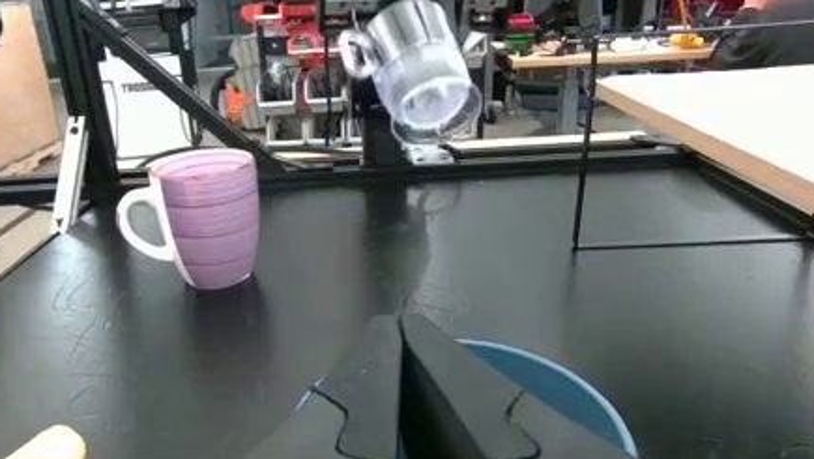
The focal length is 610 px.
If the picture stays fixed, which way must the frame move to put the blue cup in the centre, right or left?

Right

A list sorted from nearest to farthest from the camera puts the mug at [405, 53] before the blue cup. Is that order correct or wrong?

Wrong

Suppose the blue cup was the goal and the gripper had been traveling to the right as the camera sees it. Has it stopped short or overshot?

Stopped short

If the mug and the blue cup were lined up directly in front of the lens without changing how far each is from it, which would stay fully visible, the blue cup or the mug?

The blue cup

